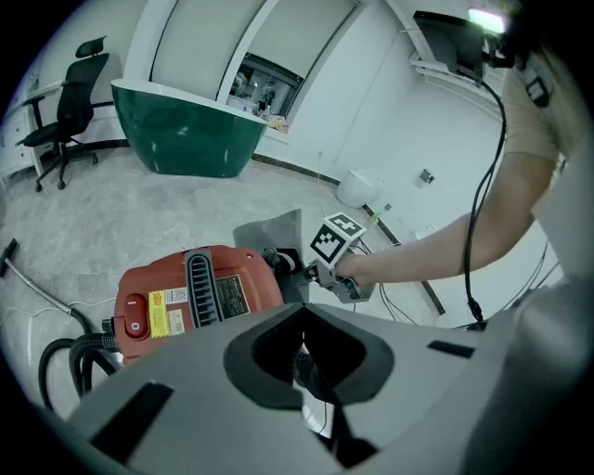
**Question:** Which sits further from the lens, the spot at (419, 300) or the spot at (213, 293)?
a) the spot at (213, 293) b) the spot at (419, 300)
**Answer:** b

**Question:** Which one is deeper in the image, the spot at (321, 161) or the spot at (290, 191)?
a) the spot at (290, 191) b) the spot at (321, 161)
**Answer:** b

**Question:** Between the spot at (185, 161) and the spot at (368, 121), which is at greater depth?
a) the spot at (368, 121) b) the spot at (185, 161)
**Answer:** a

